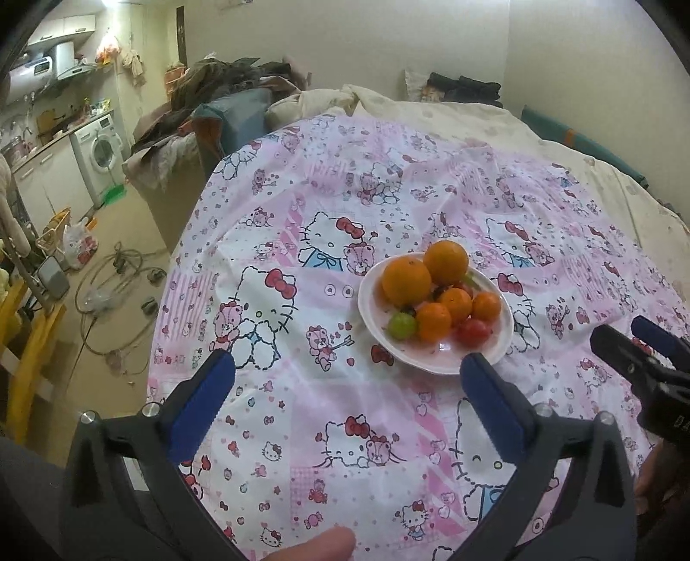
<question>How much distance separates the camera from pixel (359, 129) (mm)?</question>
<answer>680 millimeters.</answer>
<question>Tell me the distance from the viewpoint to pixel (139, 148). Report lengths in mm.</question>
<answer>601 millimeters.</answer>
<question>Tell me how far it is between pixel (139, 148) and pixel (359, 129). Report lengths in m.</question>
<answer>0.728 meters.</answer>
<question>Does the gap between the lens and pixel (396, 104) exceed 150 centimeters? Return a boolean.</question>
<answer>False</answer>
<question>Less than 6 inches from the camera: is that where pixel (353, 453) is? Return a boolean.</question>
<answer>False</answer>
